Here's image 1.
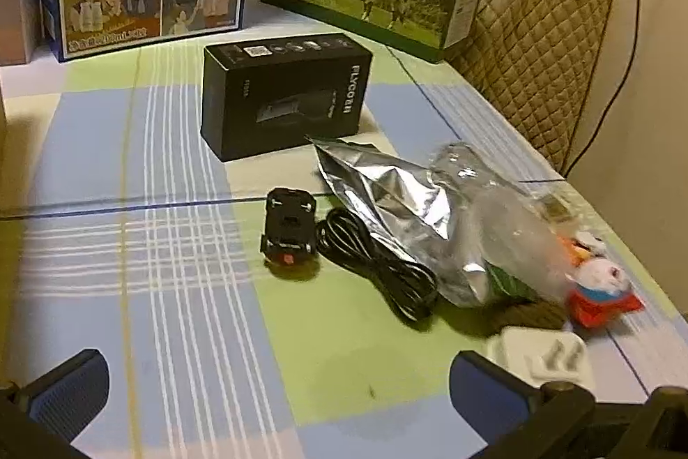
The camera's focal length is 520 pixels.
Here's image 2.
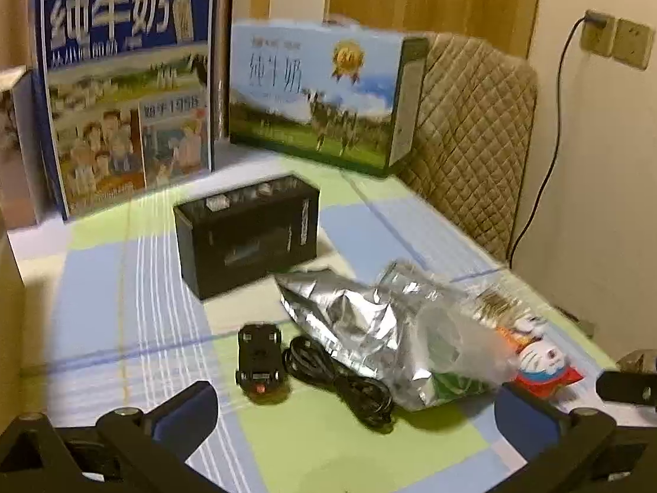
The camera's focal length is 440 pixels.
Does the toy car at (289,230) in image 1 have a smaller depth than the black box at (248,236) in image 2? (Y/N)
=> Y
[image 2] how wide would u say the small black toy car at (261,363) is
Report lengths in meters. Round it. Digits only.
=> 0.03
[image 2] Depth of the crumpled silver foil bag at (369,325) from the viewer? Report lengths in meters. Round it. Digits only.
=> 0.33
